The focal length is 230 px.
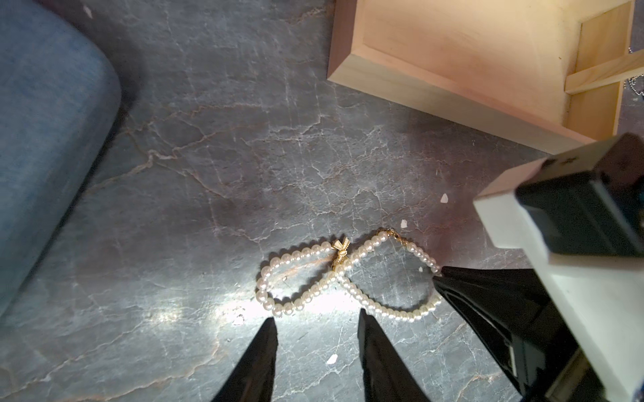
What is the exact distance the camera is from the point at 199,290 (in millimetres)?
142

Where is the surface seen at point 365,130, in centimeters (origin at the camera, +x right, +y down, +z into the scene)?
(3.5, -5.0, 17.4)

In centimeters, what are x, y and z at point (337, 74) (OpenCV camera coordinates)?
(1.2, -7.9, 15.1)

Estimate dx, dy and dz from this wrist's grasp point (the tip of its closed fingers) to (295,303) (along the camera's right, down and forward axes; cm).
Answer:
(-1.7, 1.7, 6.3)

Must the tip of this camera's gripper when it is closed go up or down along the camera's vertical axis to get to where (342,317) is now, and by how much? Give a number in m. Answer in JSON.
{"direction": "down", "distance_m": 0.036}

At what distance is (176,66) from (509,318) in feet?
0.767

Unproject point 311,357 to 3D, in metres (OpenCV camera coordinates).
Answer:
(-0.006, 0.112, 0.170)

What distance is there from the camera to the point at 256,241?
152 millimetres

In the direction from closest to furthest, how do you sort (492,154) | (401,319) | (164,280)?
(164,280), (401,319), (492,154)

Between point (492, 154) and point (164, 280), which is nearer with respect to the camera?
point (164, 280)

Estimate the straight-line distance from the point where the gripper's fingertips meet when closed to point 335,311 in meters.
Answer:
0.086

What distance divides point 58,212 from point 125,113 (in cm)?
5.6

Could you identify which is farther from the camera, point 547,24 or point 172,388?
point 547,24

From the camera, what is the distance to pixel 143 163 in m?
0.128

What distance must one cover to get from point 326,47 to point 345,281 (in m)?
0.161

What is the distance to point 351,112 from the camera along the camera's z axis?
169 millimetres

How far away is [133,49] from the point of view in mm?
124

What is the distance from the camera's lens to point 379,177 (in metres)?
0.181

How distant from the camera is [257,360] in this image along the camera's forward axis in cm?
7.0

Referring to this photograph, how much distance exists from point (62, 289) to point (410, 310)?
0.236 meters

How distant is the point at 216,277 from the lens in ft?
0.474

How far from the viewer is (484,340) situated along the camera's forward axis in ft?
0.534

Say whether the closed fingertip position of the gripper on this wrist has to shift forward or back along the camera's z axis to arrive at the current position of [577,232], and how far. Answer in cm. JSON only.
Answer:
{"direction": "back", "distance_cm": 1.7}

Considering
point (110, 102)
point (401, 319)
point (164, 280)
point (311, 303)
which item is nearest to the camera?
point (110, 102)

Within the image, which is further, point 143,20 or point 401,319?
point 401,319

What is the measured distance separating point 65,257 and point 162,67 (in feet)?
0.357
